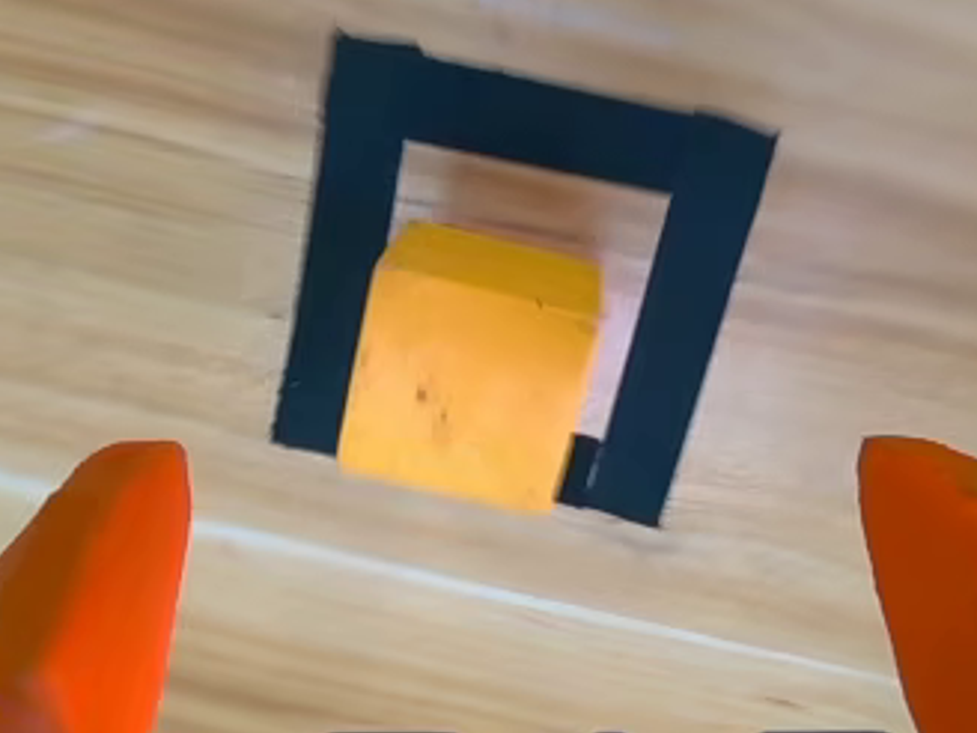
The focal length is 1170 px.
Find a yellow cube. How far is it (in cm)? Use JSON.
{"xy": [484, 323], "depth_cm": 20.2}
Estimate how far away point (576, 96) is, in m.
0.262
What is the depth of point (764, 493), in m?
0.293
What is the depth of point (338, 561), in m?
0.312
